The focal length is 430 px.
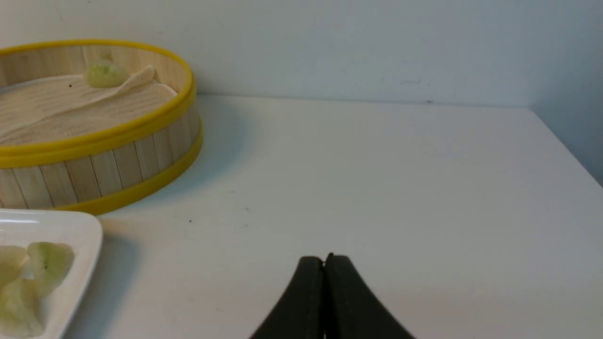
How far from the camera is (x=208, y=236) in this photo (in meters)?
0.338

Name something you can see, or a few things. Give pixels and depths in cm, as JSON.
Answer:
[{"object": "plate", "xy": [80, 231], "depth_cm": 32.2}, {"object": "basket", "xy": [118, 165], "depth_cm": 34.8}]

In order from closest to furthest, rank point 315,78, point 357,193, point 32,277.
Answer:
1. point 32,277
2. point 357,193
3. point 315,78

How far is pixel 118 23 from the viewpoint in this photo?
512 mm

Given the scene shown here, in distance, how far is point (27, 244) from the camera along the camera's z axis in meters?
0.316

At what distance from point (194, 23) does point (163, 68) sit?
67 millimetres

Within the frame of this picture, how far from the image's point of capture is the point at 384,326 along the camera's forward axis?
7.2 cm

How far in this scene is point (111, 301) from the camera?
28.6 centimetres

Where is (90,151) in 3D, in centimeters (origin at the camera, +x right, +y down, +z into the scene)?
(-16.2, -1.7, 32.9)

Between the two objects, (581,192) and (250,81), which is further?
(250,81)

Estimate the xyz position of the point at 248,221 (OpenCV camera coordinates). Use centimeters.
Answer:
(-4.4, 4.0, 35.2)

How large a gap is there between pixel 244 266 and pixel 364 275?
3.45 inches

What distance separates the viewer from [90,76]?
19.10 inches

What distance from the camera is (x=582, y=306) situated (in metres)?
0.290

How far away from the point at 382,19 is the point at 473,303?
1.458 ft

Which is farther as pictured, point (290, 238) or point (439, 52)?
point (439, 52)

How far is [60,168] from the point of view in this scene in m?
0.324

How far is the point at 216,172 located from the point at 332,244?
5.62 inches
